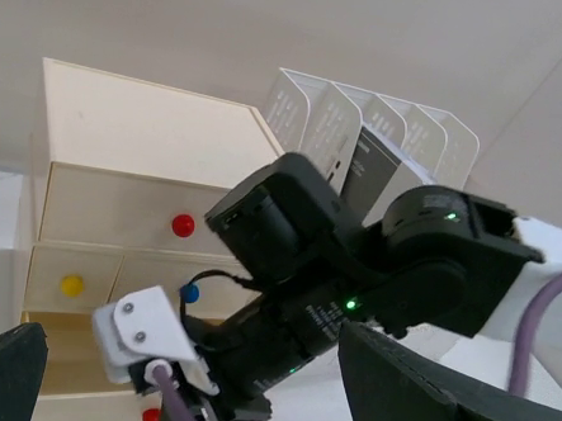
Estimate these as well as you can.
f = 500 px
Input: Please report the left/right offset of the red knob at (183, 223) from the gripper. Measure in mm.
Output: 14 mm left
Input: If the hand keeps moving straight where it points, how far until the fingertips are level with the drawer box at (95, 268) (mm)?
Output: 196 mm
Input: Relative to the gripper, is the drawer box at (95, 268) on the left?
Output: yes
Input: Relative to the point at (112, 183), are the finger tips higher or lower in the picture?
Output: lower
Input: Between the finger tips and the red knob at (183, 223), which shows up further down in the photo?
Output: the finger tips
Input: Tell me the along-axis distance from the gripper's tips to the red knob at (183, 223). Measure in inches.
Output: 8.3 in
